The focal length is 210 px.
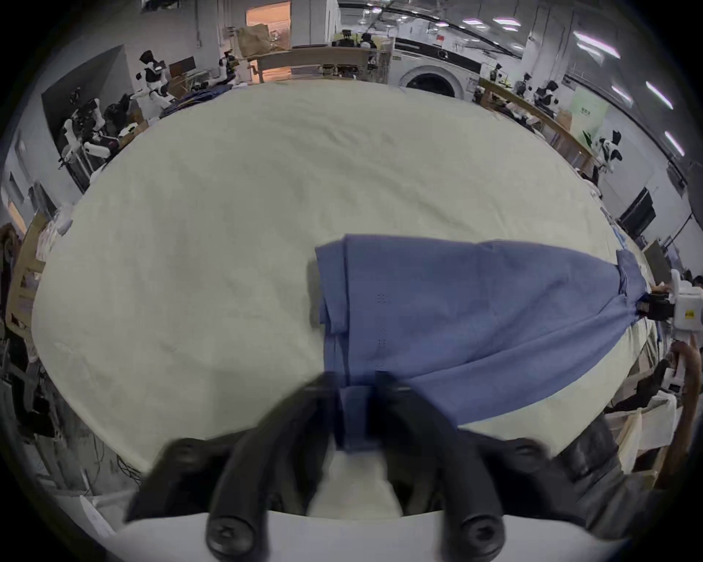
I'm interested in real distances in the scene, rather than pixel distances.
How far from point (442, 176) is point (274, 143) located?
8.91 inches

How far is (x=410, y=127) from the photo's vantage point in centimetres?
29.9

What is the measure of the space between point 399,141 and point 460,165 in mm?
98

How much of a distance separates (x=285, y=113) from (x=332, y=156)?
21.0 centimetres

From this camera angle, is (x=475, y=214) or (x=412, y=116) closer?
(x=475, y=214)

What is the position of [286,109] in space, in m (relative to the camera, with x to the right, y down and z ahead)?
(-0.131, -0.349, 0.314)

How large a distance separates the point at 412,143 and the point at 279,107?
299mm

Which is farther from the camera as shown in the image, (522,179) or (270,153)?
(522,179)

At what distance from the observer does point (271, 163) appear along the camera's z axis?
208 millimetres

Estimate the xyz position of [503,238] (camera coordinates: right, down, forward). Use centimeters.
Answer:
(17.1, -4.9, 19.2)

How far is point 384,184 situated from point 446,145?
0.638ft

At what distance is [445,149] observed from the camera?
0.270 meters

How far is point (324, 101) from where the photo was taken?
0.343 metres

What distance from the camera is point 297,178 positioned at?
19.7cm

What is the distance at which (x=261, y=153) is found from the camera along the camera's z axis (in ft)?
0.719

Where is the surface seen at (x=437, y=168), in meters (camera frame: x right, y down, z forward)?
(0.112, -0.150, 0.234)

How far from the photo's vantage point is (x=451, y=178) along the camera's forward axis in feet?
0.740

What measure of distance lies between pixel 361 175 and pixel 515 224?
0.653 ft

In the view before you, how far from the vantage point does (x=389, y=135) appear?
10.60 inches

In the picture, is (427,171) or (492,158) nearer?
(427,171)

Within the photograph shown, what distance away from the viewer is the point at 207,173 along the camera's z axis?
0.197 meters
